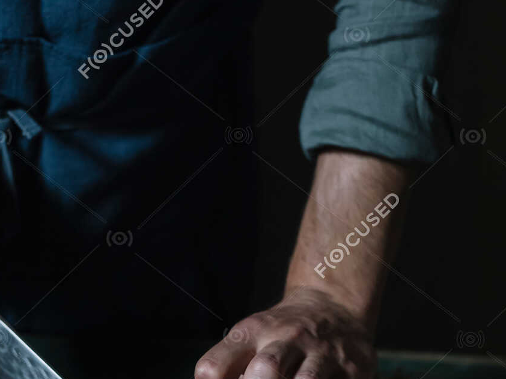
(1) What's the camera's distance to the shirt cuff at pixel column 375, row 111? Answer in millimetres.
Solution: 892 mm
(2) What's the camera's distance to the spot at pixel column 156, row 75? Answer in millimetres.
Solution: 918 mm
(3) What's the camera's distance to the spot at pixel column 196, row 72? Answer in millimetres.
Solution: 947 mm
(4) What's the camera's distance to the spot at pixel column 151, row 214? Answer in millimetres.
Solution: 989 mm
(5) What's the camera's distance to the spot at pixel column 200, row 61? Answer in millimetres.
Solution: 943 mm
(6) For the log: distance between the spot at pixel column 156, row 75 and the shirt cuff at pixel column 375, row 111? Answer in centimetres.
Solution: 15.1 cm
